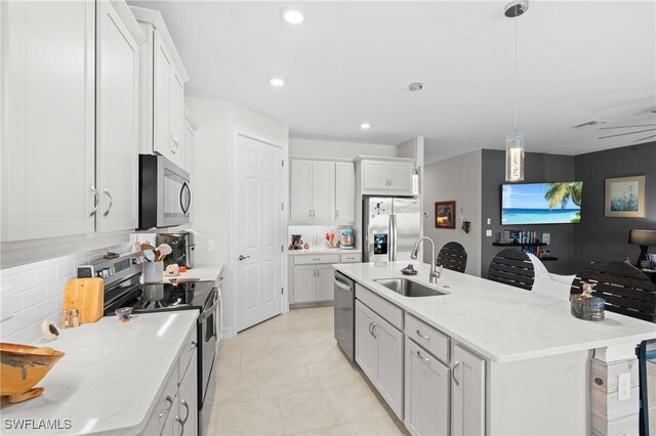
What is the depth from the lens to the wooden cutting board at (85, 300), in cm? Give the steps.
Edge pixels: (83, 278), (83, 323)
True size parallel to the image plane ≈ 22.6 cm
Size in the image = 323 - 278 = 45 px
Focal length ≈ 300 px
Distance from the camera = focal length * true size / size in the image = 300 * 22.6 / 45 = 150.7 cm
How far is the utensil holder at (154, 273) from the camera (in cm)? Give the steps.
Edge pixels: (152, 261), (152, 283)
True size parallel to the image plane ≈ 15.8 cm
Size in the image = 283 - 261 = 22 px
Distance from the camera = focal length * true size / size in the image = 300 * 15.8 / 22 = 215.5 cm
